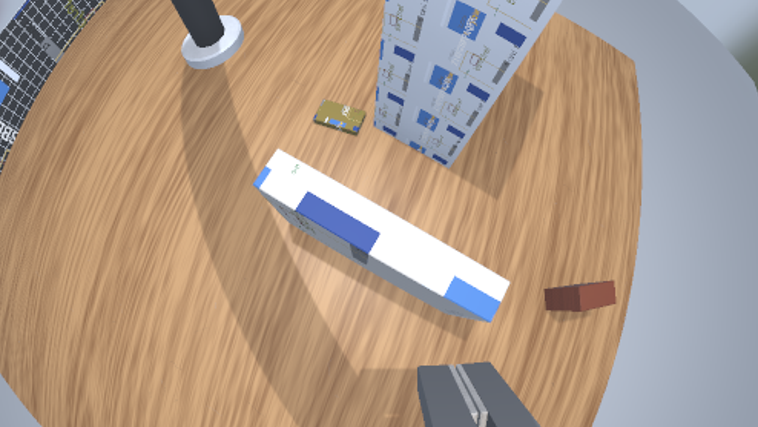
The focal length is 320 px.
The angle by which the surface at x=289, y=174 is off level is 0°.
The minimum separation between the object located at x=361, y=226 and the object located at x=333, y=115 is 0.08 m.
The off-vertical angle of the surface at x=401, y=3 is 0°.
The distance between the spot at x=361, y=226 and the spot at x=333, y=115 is 0.18 m.
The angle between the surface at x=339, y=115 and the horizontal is 0°.
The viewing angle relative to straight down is 15°.
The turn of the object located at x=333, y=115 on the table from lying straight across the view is 19°.
